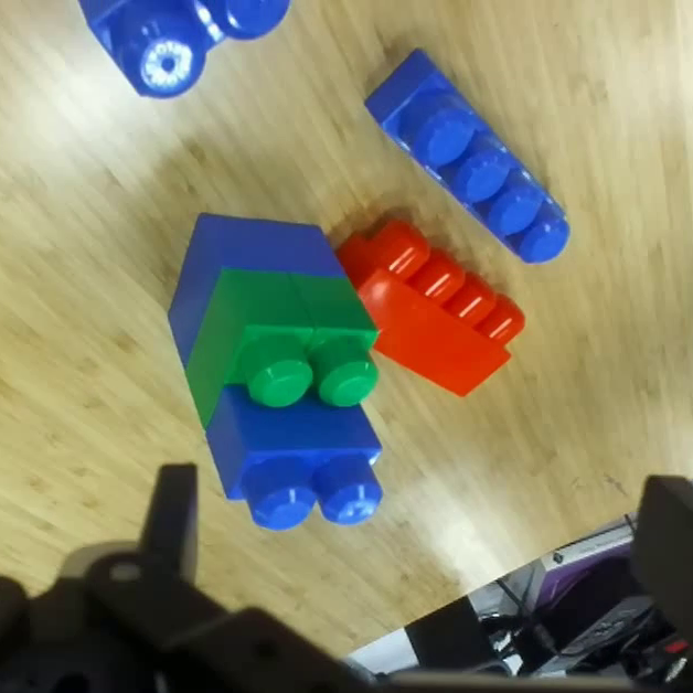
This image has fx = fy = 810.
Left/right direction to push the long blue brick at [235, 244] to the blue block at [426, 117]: right.
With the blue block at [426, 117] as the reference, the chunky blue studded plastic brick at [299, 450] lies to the left in the picture.
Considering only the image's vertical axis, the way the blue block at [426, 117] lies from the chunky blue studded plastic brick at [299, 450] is up.
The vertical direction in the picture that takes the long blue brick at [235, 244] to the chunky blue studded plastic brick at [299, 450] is down.
